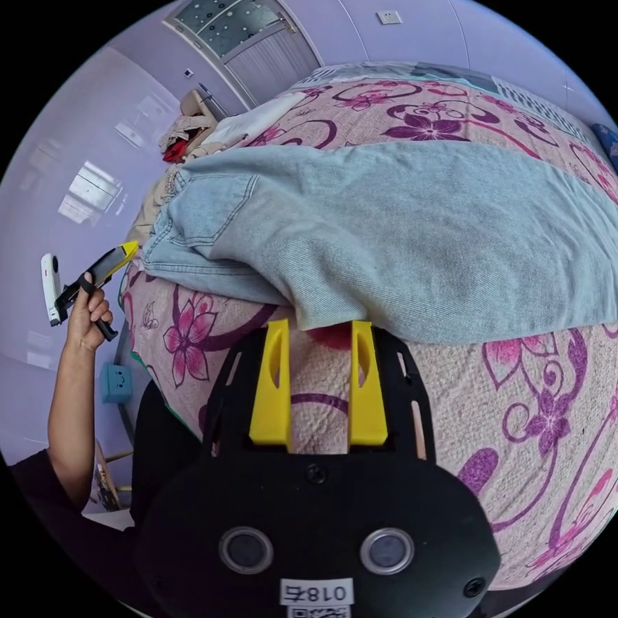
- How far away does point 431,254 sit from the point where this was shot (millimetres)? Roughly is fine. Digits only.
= 147
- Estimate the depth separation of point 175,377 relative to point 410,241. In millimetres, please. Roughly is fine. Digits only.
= 96
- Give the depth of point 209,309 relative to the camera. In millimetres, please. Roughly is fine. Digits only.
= 258
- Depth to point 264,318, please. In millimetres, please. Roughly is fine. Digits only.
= 220
